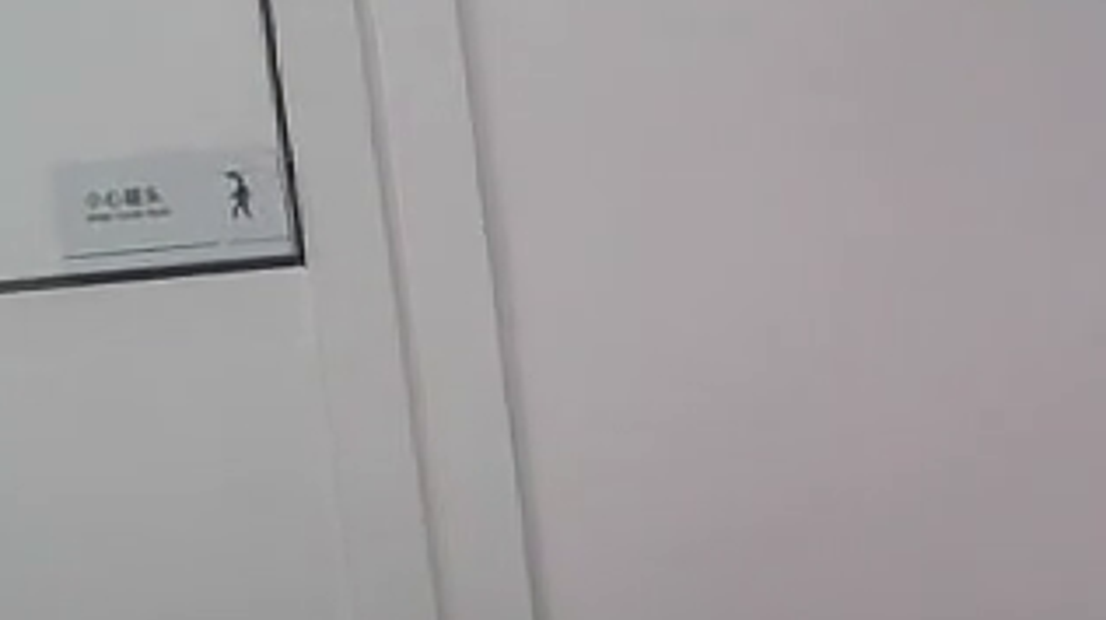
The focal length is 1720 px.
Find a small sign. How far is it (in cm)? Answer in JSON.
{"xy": [159, 208], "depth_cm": 106.9}
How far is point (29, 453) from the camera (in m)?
1.094
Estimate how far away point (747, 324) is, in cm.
104.6
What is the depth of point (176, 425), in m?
1.085
